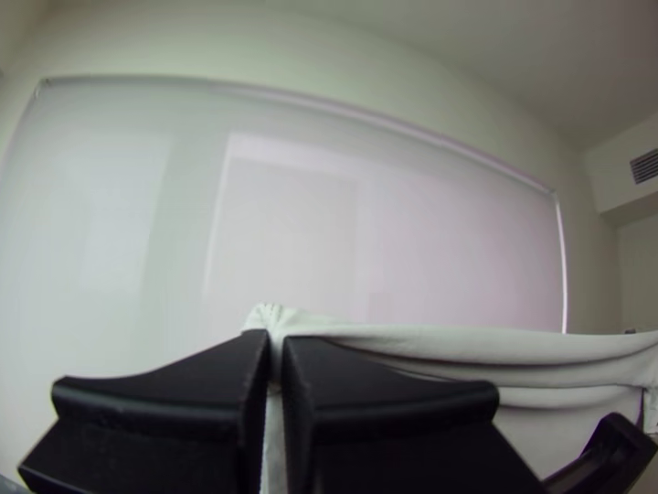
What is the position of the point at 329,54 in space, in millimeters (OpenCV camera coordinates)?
(22, -532, 762)

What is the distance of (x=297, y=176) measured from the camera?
671mm

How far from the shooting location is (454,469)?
3.4 centimetres

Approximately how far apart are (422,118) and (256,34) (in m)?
0.515

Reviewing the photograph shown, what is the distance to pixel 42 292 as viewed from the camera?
0.459m

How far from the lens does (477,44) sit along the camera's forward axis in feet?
2.720

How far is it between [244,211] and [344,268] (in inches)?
9.36

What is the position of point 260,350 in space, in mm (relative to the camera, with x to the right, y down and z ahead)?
(-17, 26, 75)

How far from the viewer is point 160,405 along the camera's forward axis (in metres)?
0.035

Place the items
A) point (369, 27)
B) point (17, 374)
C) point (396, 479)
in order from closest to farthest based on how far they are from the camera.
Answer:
point (396, 479)
point (17, 374)
point (369, 27)

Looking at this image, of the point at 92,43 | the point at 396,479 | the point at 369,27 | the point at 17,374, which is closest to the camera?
the point at 396,479

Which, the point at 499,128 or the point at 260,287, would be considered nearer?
the point at 260,287

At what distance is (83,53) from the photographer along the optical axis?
1.889ft

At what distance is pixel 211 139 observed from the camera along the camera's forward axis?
0.634 metres

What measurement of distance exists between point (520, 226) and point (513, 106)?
50.1 centimetres

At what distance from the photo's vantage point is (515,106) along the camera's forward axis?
39.01 inches

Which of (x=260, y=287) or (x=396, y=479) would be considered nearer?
(x=396, y=479)

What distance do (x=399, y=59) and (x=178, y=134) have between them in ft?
2.263

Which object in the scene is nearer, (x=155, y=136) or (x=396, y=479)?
(x=396, y=479)

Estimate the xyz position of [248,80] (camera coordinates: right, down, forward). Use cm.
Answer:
(-18.2, -41.0, 67.6)

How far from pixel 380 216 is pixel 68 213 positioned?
702 mm

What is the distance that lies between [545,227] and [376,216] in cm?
68.0

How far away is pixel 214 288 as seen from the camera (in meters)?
0.579
